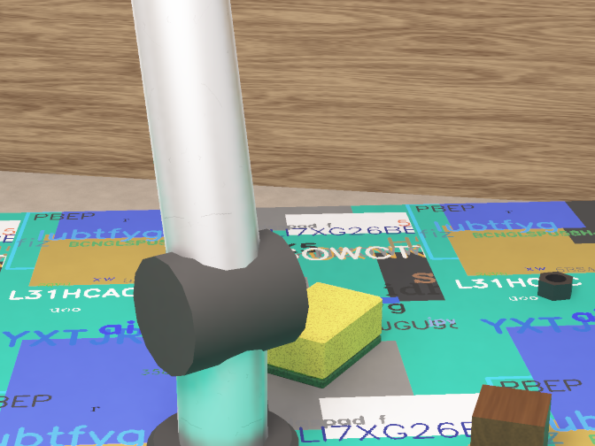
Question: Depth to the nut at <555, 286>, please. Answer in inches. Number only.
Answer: 38.5

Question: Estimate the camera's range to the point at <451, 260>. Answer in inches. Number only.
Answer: 41.8

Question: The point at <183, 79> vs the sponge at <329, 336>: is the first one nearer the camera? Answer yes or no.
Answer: Yes

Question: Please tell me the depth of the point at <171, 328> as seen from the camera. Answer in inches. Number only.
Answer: 26.0

